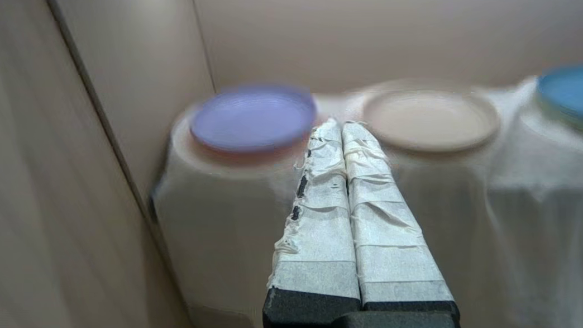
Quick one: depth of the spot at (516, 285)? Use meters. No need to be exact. 0.48 meters.
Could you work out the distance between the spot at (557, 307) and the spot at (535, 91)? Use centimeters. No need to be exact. 32 centimeters.
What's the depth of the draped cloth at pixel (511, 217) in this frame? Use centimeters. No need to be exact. 45 centimeters.
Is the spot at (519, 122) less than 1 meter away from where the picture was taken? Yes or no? Yes.
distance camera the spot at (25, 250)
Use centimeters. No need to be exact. 33 centimeters.
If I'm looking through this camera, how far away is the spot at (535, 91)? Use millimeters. 553 millimeters.
